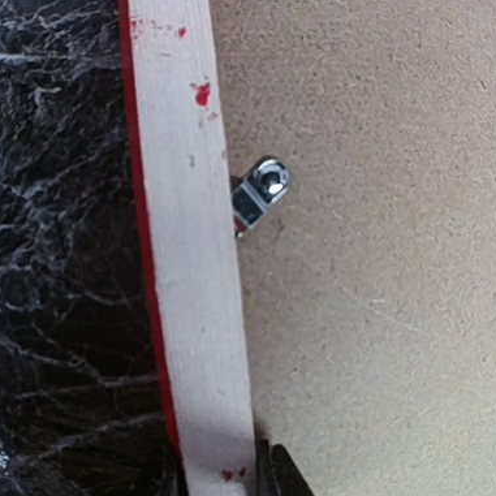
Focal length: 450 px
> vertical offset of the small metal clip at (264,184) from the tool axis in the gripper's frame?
0.057 m up.
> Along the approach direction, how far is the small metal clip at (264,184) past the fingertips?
About 0.028 m.
